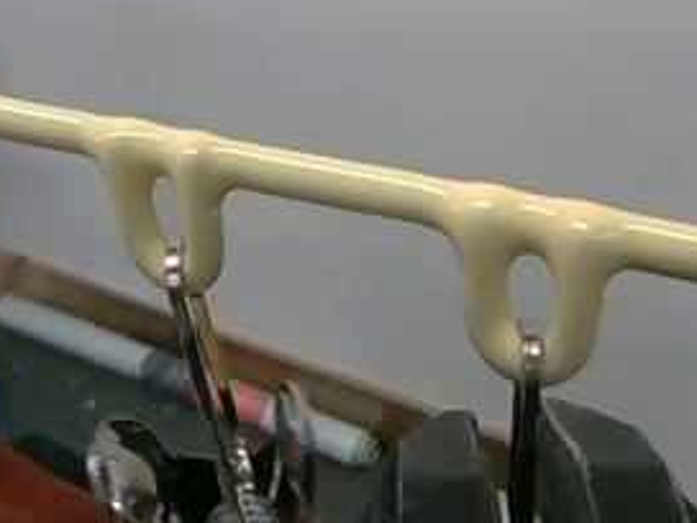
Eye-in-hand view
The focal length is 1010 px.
<question>Let me know the depth of pixel column 585, row 473.
[1] 0.132 m
[2] 0.217 m
[3] 0.080 m
[4] 0.049 m</question>
<answer>[3] 0.080 m</answer>
<question>Need the farther of pixel column 590, row 219 and pixel column 213, row 170 from the camera.
[1] pixel column 213, row 170
[2] pixel column 590, row 219</question>
<answer>[1] pixel column 213, row 170</answer>
<question>depth from camera for pixel column 488, row 270
[1] 0.080 m
[2] 0.112 m</question>
<answer>[2] 0.112 m</answer>
